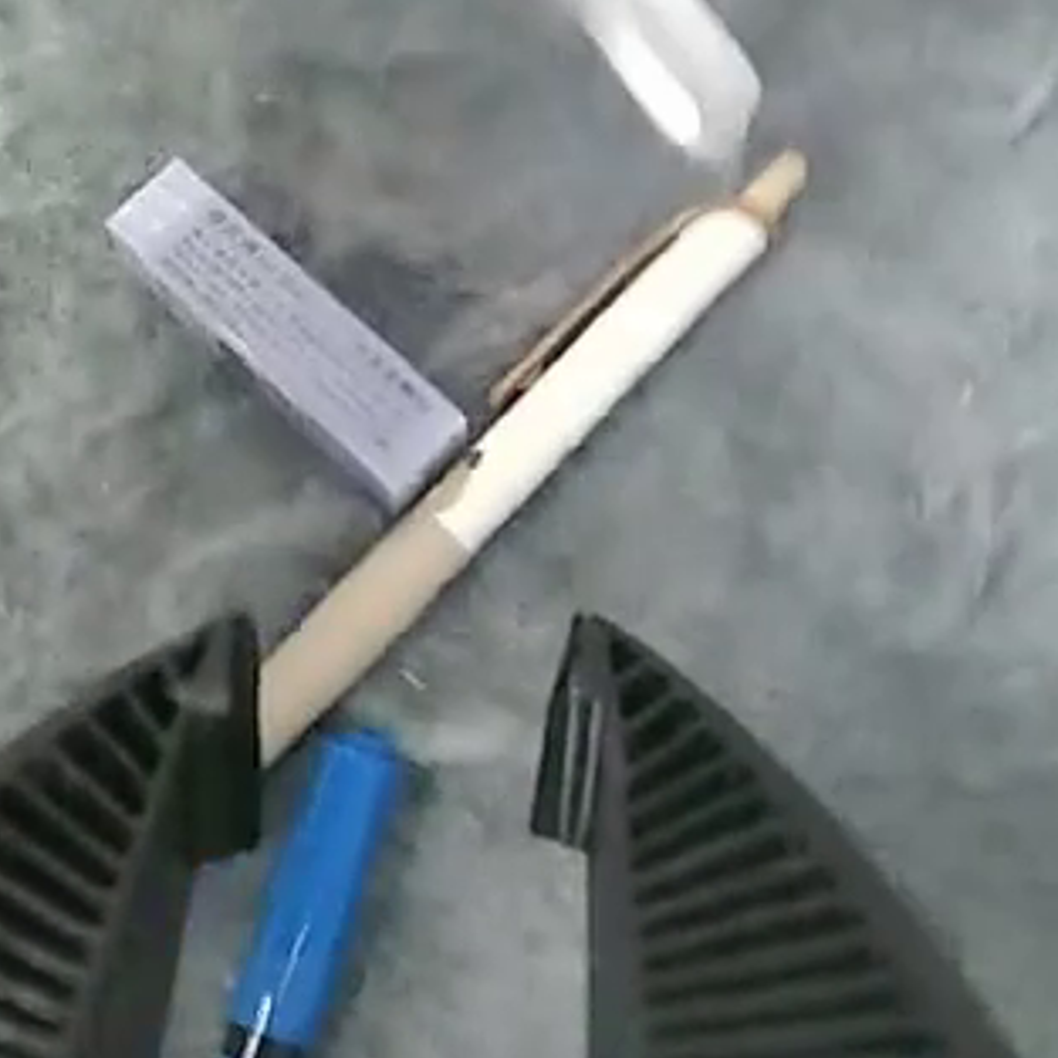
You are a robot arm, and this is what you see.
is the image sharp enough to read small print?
No, it's soft and blurry, so small print isn't legible.
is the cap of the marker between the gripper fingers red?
No, it's blue.
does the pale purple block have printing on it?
Yes, dark printed text.
